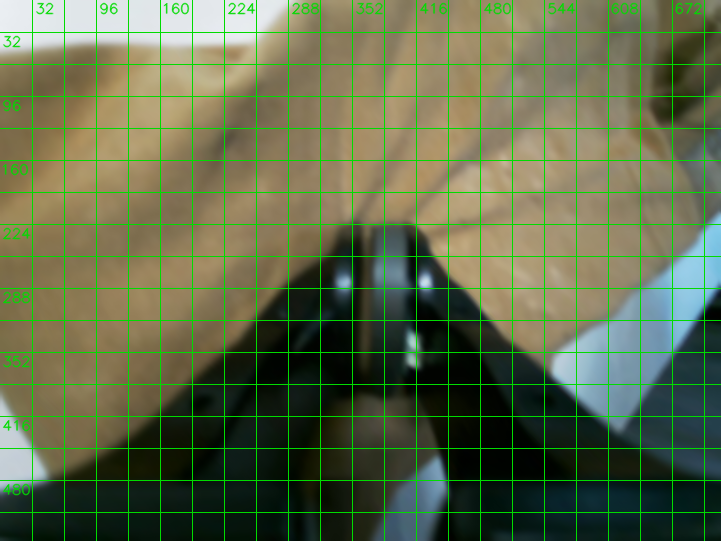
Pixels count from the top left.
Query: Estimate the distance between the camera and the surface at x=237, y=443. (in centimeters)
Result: 6.2 centimetres.
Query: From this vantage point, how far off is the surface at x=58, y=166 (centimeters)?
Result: 10.0 centimetres.
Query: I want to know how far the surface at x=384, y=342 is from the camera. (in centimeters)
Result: 9.9 centimetres.
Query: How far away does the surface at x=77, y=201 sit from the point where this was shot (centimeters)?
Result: 9.9 centimetres.
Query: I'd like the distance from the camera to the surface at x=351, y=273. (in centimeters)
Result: 9.9 centimetres.
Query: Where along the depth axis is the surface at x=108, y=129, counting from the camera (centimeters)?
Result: 10.2 centimetres.
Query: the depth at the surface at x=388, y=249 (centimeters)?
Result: 10.1 centimetres.
